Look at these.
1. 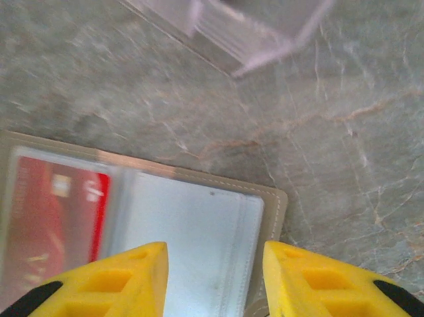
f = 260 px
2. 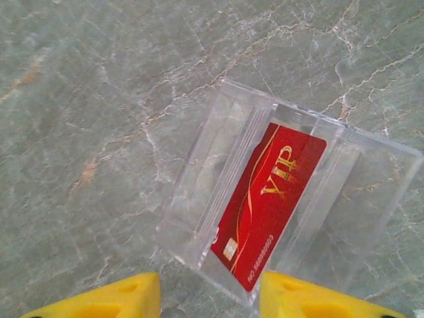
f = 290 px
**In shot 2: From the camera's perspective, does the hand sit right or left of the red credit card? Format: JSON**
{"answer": "left"}

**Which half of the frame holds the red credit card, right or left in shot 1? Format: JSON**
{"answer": "left"}

